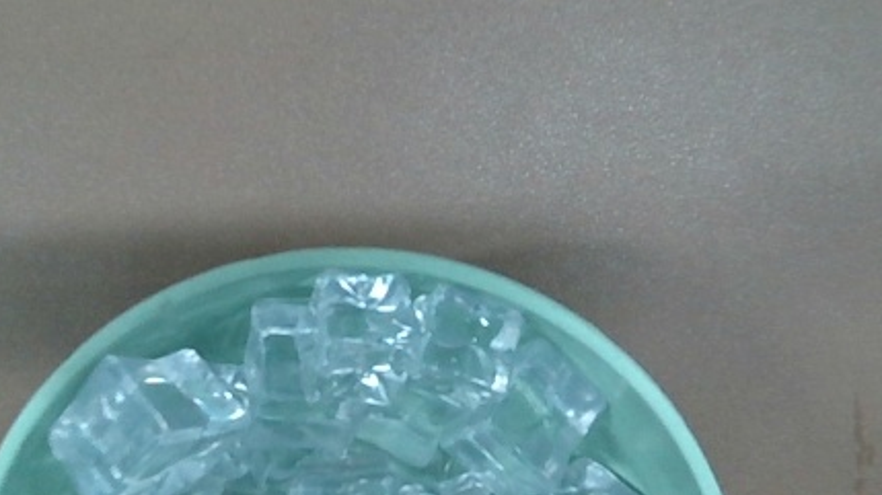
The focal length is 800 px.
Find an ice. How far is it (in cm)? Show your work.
Pixel: (132, 436)
Endpoints: (84, 384), (199, 480)
Size in pixels = sqrt((199 - 84)**2 + (480 - 384)**2) = 150 px
Physical size ~ 2.9 cm
Distance = focal length * physical size / size in pixels = 800 * 2.9 / 150 = 15.5 cm
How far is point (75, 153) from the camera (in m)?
0.177
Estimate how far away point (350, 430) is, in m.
0.160
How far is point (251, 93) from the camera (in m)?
0.176
